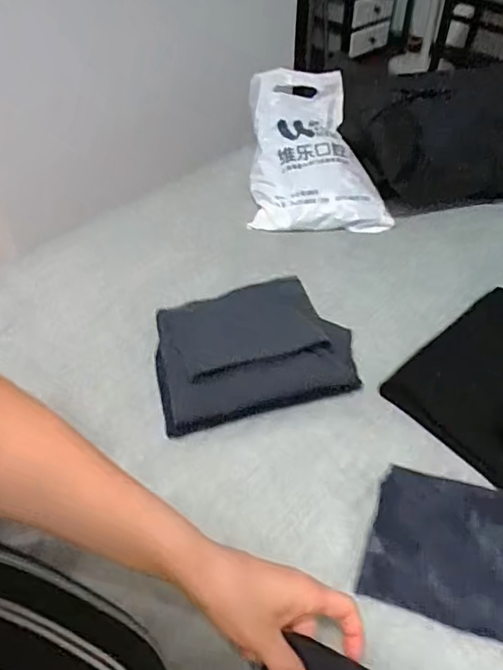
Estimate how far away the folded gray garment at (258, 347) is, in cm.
64.1
